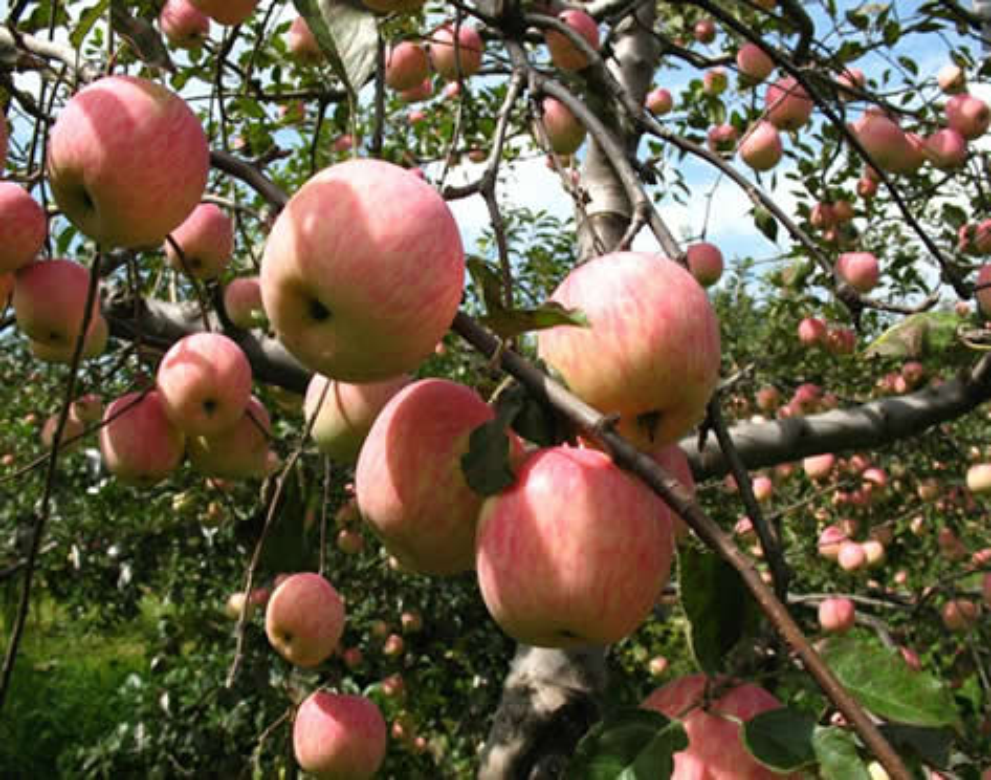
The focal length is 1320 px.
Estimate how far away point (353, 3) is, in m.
0.592
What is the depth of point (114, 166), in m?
0.585
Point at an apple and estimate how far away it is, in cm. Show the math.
Pixel: (363, 271)
Edges: (342, 380), (384, 162)
Size in pixels = √((384 − 342)² + (380 − 162)²) = 222 px
True size ≈ 9.0 cm
Depth = focal length × true size ÷ size in pixels = 1320 × 9.0 ÷ 222 = 53.5 cm
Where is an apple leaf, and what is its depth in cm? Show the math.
Pixel: (889, 682)
Edges: (826, 644), (958, 722)
Size in pixels = √((958 − 826)² + (722 − 644)²) = 153 px
True size ≈ 5.8 cm
Depth = focal length × true size ÷ size in pixels = 1320 × 5.8 ÷ 153 = 50.0 cm
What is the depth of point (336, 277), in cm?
52.4
